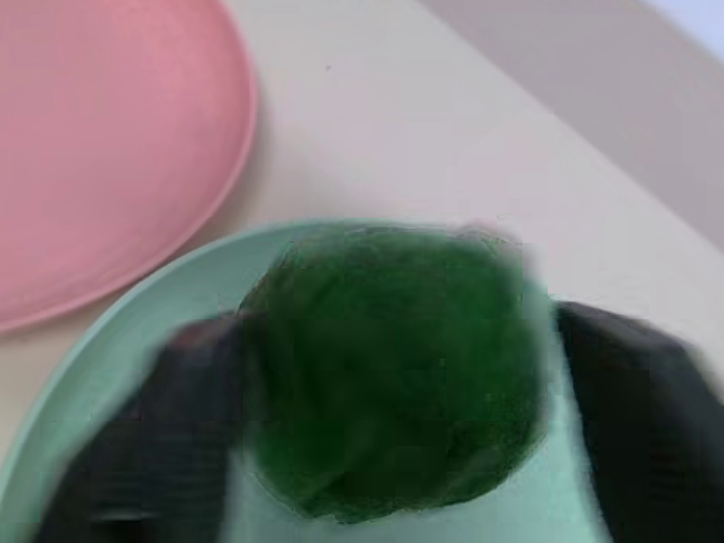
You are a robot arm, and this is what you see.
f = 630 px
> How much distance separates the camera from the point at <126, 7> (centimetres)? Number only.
24.1
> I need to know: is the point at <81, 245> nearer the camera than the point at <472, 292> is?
No
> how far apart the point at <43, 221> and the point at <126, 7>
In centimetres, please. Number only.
10.2
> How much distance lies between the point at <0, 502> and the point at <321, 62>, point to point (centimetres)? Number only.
21.3
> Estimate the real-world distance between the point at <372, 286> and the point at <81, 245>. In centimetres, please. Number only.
12.7
